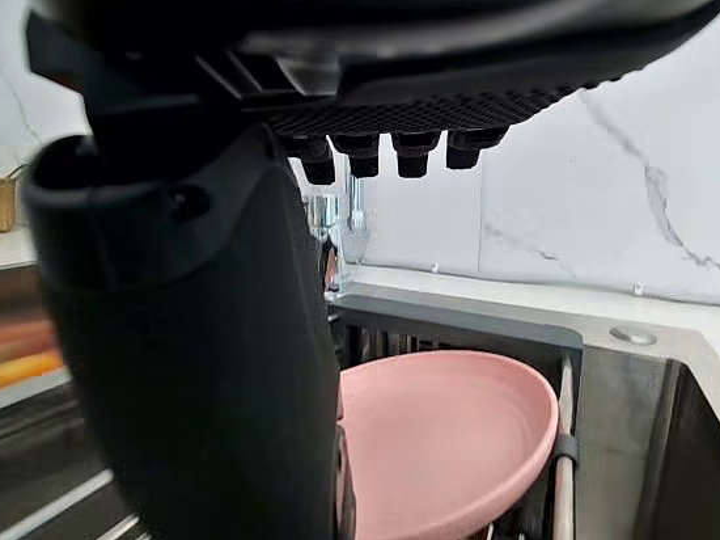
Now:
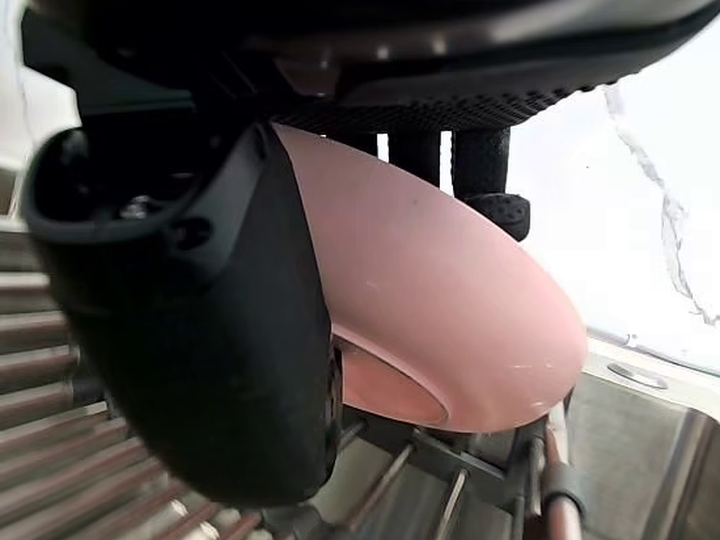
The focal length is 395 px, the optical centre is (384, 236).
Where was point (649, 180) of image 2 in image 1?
[631, 153]
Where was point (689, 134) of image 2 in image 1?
[658, 106]
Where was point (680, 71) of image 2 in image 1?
hidden
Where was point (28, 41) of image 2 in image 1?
on the gripper
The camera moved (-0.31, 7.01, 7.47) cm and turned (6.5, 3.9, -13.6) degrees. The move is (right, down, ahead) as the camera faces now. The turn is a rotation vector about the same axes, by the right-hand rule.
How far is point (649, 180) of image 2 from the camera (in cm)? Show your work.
In image 1: (631, 153)
Lens distortion: small
Without the rotation = (631, 153) rotated by (-6.5, -3.9, 13.6) degrees = (600, 255)
Disparity in y = 255 − 180 = 75 px
Pixels from centre = 255 − 236 = 19 px
Depth = (focal length × move down − pixels from centre × move ahead) ÷ disparity = (395 × 7.01 − 19 × 7.47) ÷ 75 = (2768.95 − 141.93) ÷ 75 = 2627.02 ÷ 75 = 35.0 cm
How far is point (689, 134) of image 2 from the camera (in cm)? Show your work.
In image 1: (658, 106)
Lens distortion: small
Without the rotation = (658, 106) rotated by (-6.5, -3.9, 13.6) degrees = (631, 218)
Disparity in y = 218 − 134 = 84 px
Pixels from centre = 218 − 236 = -18 px
Depth = (focal length × move down − pixels from centre × move ahead) ÷ disparity = (395 × 7.01 − (-18) × 7.47) ÷ 84 = (2768.95 − (-134.46)) ÷ 84 = 2903.41 ÷ 84 = 34.6 cm
